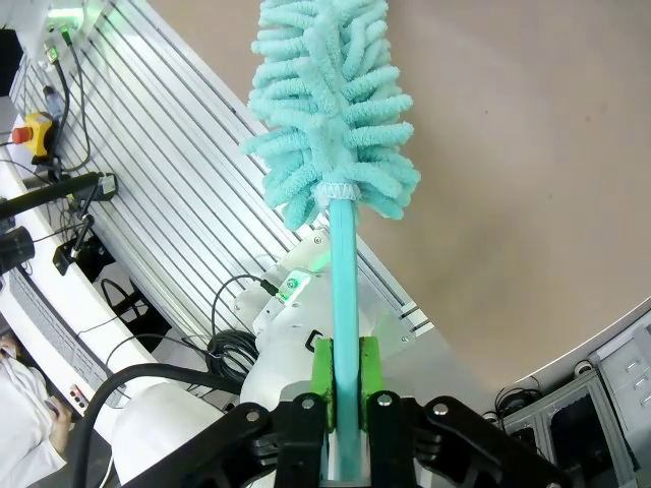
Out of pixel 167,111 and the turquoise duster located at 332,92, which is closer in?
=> The turquoise duster located at 332,92.
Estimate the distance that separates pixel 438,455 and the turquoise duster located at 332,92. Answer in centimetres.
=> Around 12.8 cm.
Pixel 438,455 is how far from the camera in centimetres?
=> Around 9.6 cm.
